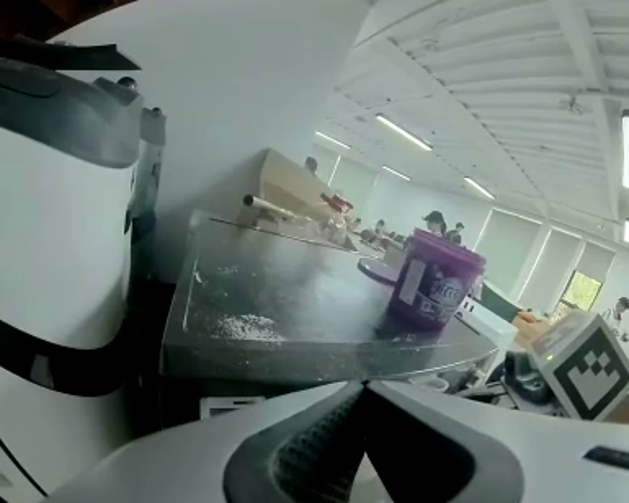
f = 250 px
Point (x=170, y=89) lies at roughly 115.2 centimeters from the camera.
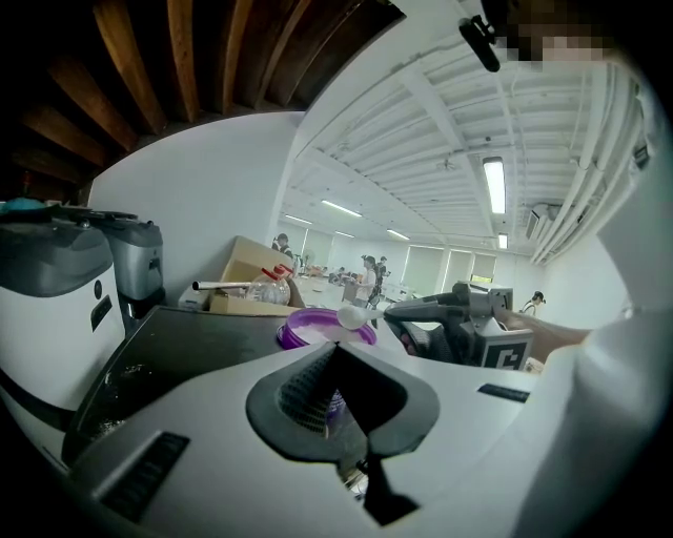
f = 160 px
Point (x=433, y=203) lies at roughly 287.1 centimeters from the camera.
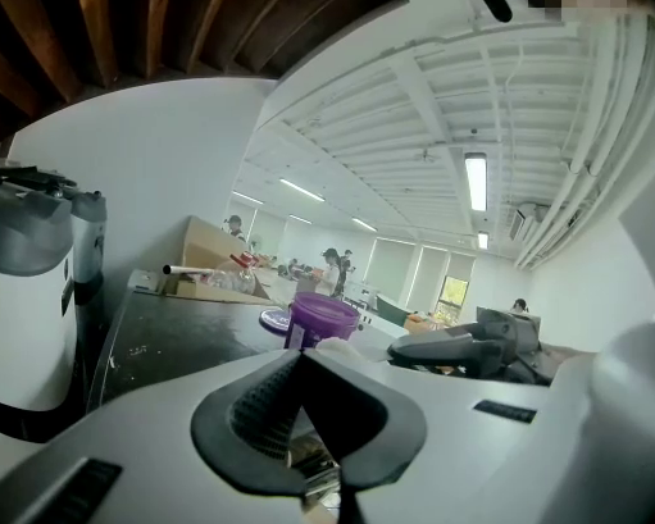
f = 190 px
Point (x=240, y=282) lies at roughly 93.0 centimeters from the camera.
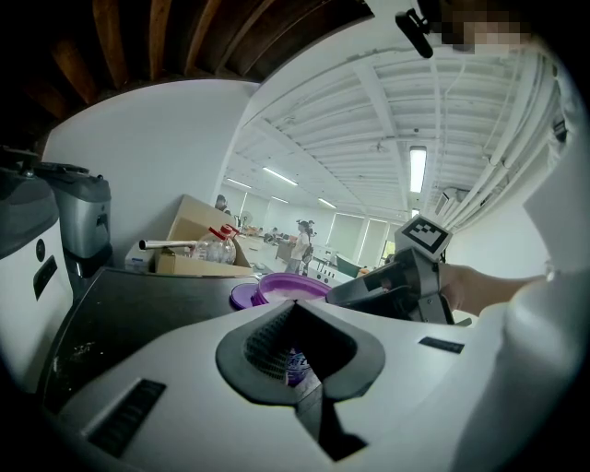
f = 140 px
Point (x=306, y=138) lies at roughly 219.6 centimeters from the camera.
